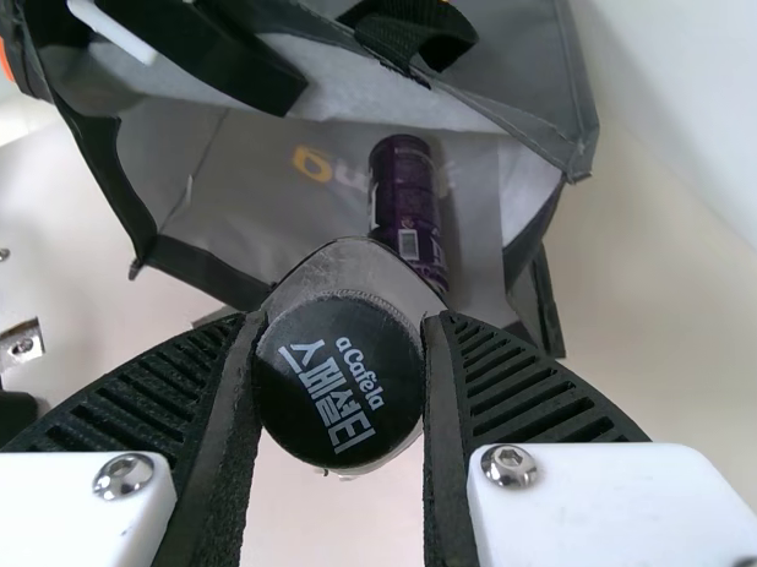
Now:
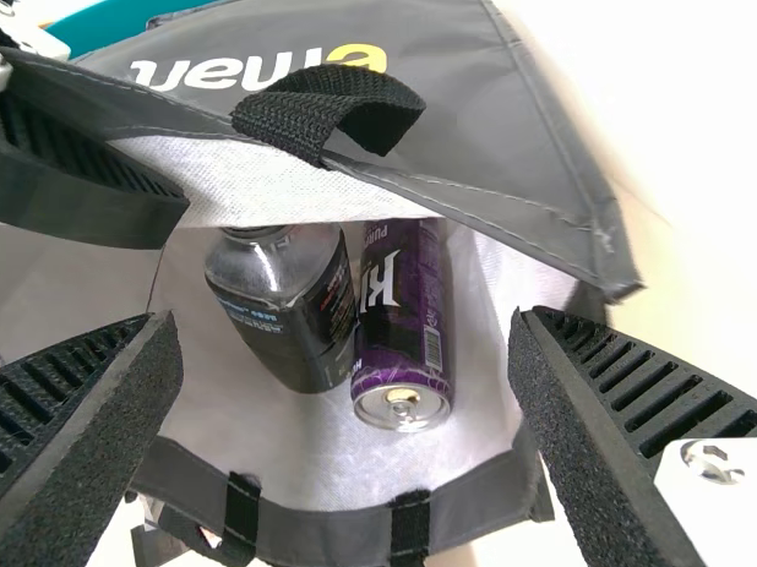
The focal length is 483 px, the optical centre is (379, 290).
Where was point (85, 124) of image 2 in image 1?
[242, 19]
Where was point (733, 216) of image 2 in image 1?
[681, 130]
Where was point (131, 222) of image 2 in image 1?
[273, 93]
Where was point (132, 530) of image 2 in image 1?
hidden
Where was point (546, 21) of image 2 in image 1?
out of view
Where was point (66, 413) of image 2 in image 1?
on the gripper
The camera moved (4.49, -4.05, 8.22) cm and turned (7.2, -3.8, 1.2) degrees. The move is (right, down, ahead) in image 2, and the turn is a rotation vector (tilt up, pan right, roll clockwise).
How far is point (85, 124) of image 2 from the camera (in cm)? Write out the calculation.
In image 1: (242, 19)
Lens distortion: small
Corrected for the turn = (242, 19) rotated by (-7.2, 3.8, -1.2) degrees = (278, 100)
Shift in x = 278 - 85 = 193 px
Pixels from centre = 278 - 379 = -101 px
Depth = (focal length * move right - pixels from centre * move ahead) / shift = (483 * 4.49 - (-101) * 8.22) / 193 = (2168.67 - (-830.22)) / 193 = 2998.89 / 193 = 15.5 cm
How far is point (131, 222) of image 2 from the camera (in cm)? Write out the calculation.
In image 1: (273, 93)
Lens distortion: small
Corrected for the turn = (273, 93) rotated by (-7.2, 3.8, -1.2) degrees = (307, 164)
Shift in x = 307 - 131 = 176 px
Pixels from centre = 307 - 379 = -72 px
Depth = (focal length * move right - pixels from centre * move ahead) / shift = (483 * 4.49 - (-72) * 8.22) / 176 = (2168.67 - (-591.84)) / 176 = 2760.51 / 176 = 15.7 cm
